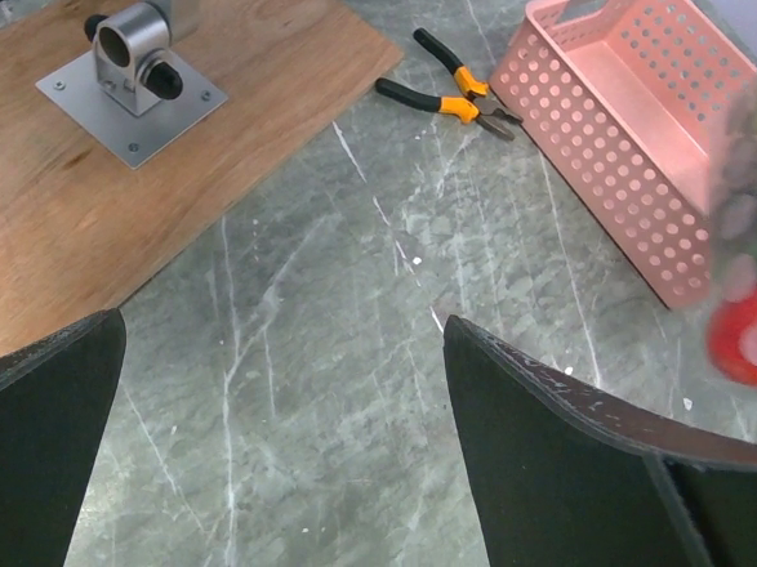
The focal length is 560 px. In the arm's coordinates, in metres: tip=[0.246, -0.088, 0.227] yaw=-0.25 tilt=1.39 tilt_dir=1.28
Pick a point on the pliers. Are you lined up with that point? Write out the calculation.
Pliers: at (476, 106)
Where the gripper would land if lowered straight down: (209, 455)
Gap right in the picture ≈ 0.209 m
Gap up in the picture ≈ 0.312 m
Picture right, in the arm's axes = (cos(yaw), sin(yaw)) = (cos(-0.25), sin(-0.25)) = (0.969, -0.247)
Picture up, in the arm's axes = (-sin(yaw), cos(yaw)) = (0.247, 0.969)
Move = gap right * picture right + gap up * picture up = 0.209 * (0.969, -0.247) + 0.312 * (0.247, 0.969) = (0.280, 0.251) m
Target = tip + move = (0.246, -0.088) + (0.280, 0.251) = (0.526, 0.163) m
Distance to move = sqrt(0.280^2 + 0.251^2) = 0.376 m
Lined up (within 0.02 m)? 0.376 >= 0.02, so no
